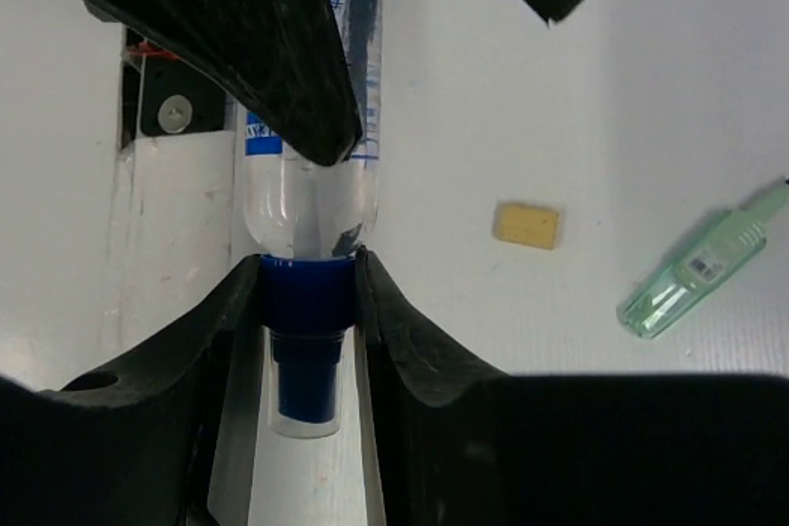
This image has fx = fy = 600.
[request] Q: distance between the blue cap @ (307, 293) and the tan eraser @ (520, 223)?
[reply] approx. 25.1 centimetres
